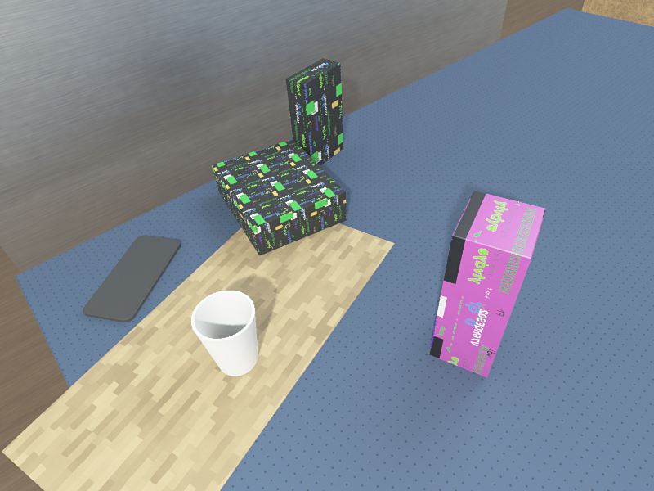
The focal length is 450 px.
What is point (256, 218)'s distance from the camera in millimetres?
653

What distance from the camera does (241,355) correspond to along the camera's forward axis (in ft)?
1.656

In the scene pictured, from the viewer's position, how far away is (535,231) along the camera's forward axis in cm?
40.6

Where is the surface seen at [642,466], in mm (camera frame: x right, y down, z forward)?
(308, 216, 443)

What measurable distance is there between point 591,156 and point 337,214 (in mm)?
489

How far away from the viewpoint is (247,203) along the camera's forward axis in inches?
26.72

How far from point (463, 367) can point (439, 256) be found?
183 millimetres

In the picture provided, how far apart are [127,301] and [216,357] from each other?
0.642 ft

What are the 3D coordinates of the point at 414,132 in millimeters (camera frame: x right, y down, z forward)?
(175, -226, 911)

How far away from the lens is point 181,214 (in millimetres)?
762

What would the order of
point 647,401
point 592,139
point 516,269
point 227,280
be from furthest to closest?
point 592,139, point 227,280, point 647,401, point 516,269

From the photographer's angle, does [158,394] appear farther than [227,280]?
No

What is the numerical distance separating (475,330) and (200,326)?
29.8 cm

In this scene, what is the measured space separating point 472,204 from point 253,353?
0.964ft

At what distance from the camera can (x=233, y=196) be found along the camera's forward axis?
2.271 ft

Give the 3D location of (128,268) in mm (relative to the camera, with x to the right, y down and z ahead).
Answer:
(-291, 33, 666)

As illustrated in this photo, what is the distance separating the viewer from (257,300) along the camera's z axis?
61.8 cm

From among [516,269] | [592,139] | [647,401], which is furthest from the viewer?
[592,139]

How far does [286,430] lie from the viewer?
1.599ft

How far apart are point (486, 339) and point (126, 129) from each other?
768 mm

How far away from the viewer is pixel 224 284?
642 millimetres

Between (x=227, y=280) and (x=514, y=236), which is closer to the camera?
(x=514, y=236)

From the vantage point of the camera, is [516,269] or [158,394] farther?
[158,394]
